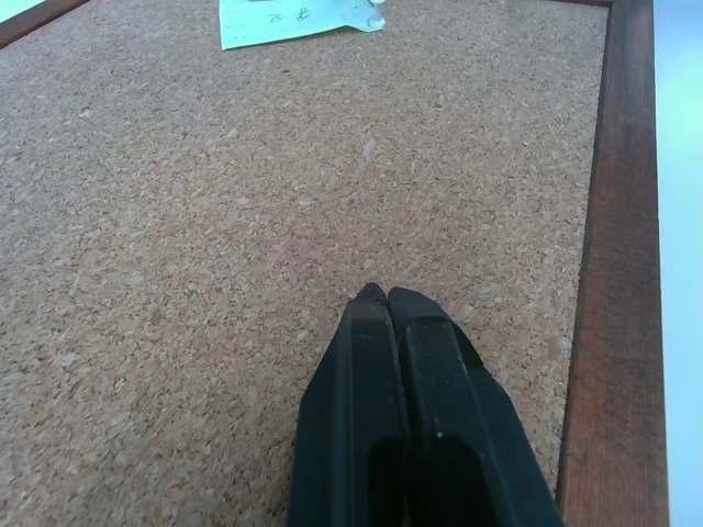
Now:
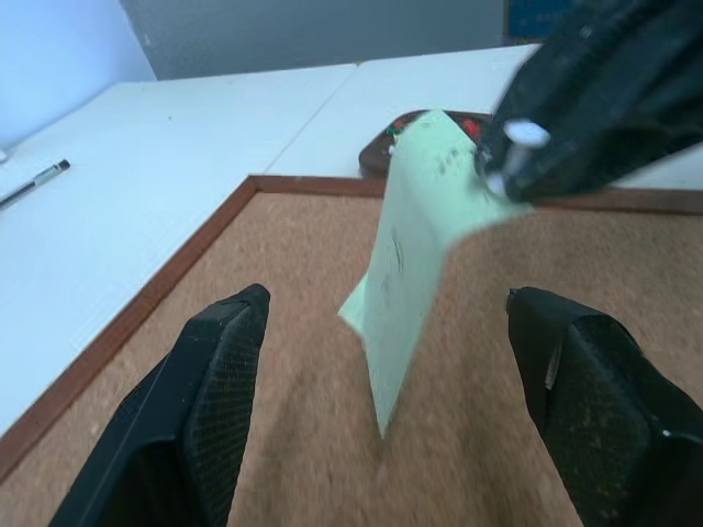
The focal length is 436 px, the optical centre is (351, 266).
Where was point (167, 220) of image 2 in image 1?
out of view
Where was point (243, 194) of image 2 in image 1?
out of view
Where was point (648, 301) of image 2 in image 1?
[507, 49]
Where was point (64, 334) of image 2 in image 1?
out of view
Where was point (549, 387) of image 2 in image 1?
on the gripper
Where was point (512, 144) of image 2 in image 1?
moved
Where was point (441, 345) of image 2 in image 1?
[314, 63]
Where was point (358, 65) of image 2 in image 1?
out of view
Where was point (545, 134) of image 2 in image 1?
out of view
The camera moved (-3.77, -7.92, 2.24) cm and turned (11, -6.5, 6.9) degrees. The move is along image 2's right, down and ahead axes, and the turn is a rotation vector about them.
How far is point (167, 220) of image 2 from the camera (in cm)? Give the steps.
Same point in image 1: out of view, so can't triangulate
Estimated depth ≈ 29.4 cm
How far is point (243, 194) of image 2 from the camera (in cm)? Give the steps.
Same point in image 1: out of view, so can't triangulate
Estimated depth ≈ 29.2 cm
